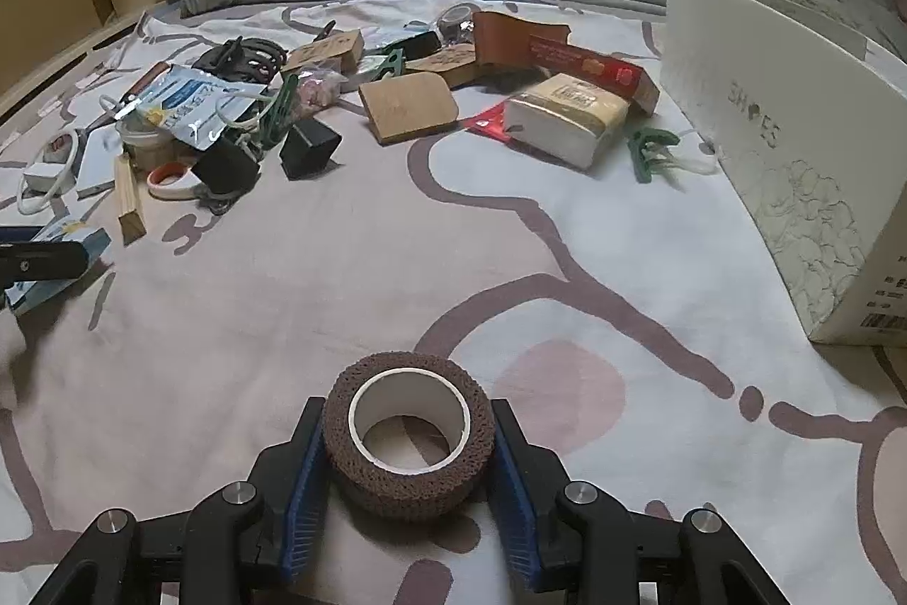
[request] Tell me the distance from the viewpoint to the bed sheet at (631, 318).
(A) 14.6 centimetres (B) 7.4 centimetres
[reply] A
[request] I'm about to grab the brown bandage roll. How wide is it?
(A) 8.6 centimetres (B) 4.0 centimetres (C) 39.9 centimetres (D) 18.5 centimetres
[reply] B
[request] Depth of the brown bandage roll from the viewer?
(A) 40.7 centimetres (B) 11.2 centimetres (C) 21.3 centimetres (D) 77.7 centimetres
[reply] B
